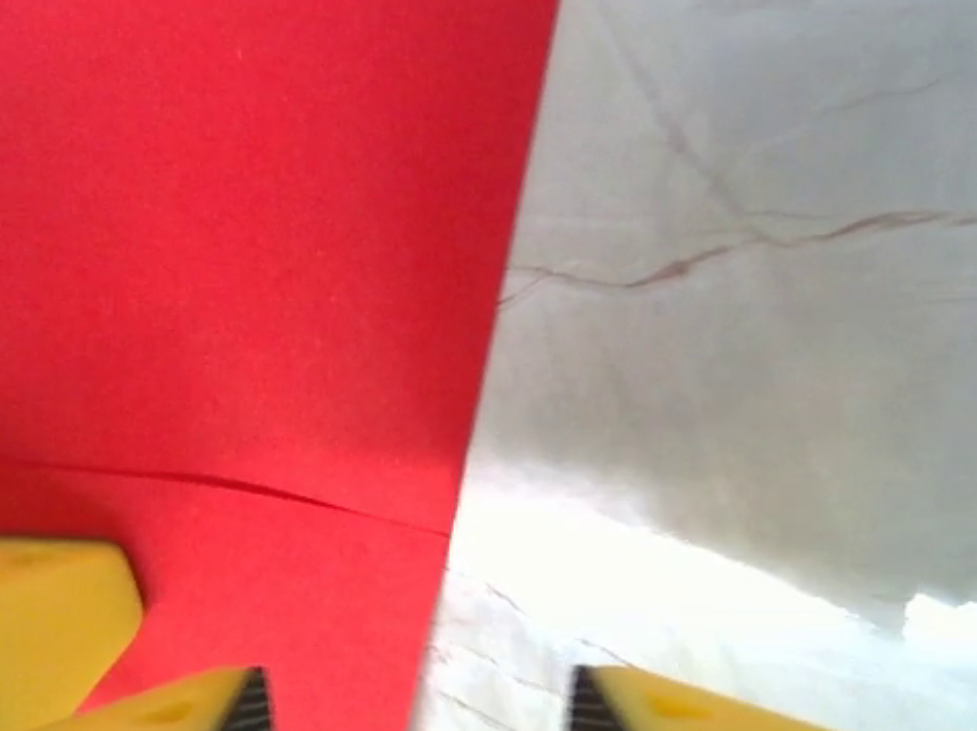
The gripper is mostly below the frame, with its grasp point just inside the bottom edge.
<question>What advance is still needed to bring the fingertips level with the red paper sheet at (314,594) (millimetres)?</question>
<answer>42 mm</answer>
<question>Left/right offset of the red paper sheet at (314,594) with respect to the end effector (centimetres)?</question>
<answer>2 cm to the left</answer>
